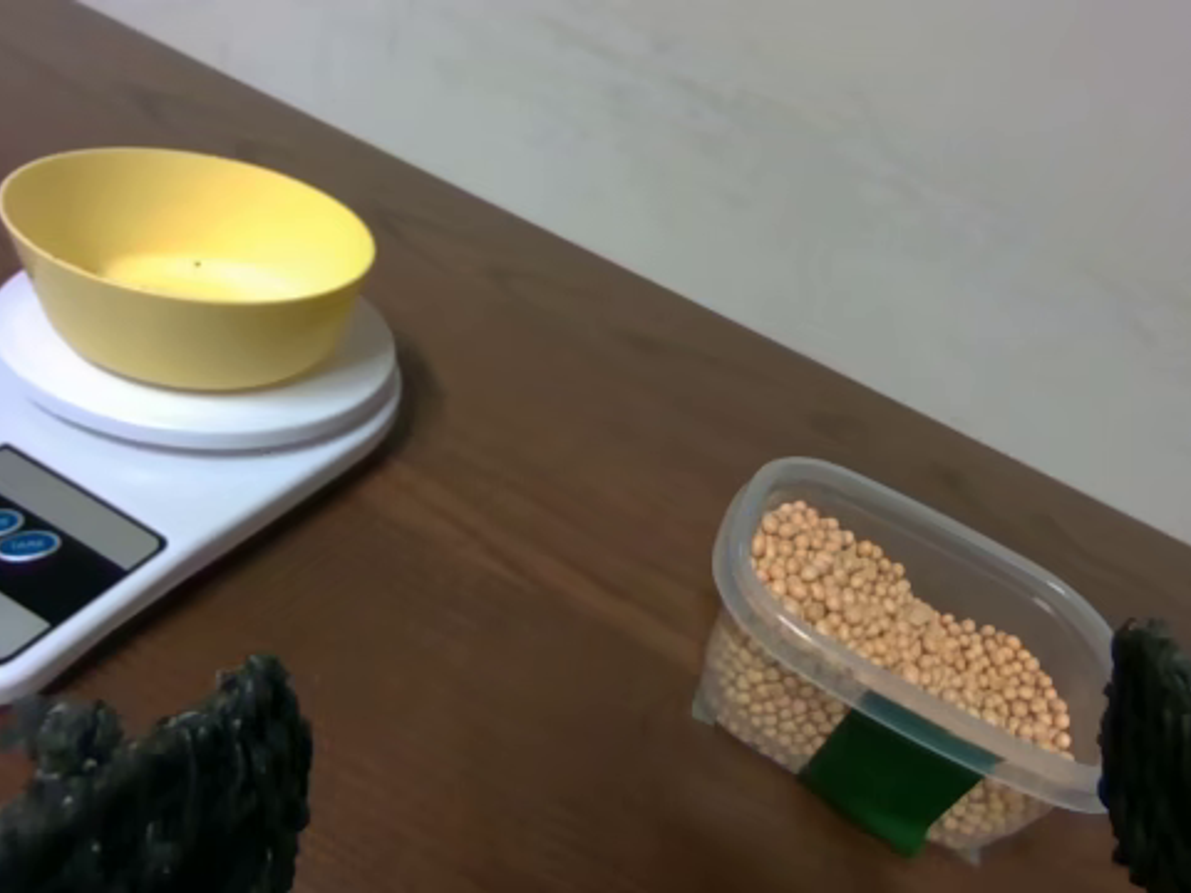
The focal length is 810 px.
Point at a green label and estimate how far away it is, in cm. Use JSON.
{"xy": [884, 775], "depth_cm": 26.6}
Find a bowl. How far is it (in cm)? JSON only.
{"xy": [187, 261], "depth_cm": 33.8}
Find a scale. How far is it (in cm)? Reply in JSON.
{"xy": [48, 537], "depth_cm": 24.3}
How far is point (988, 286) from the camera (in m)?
0.553
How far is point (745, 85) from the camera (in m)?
0.540
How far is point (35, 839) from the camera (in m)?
0.062
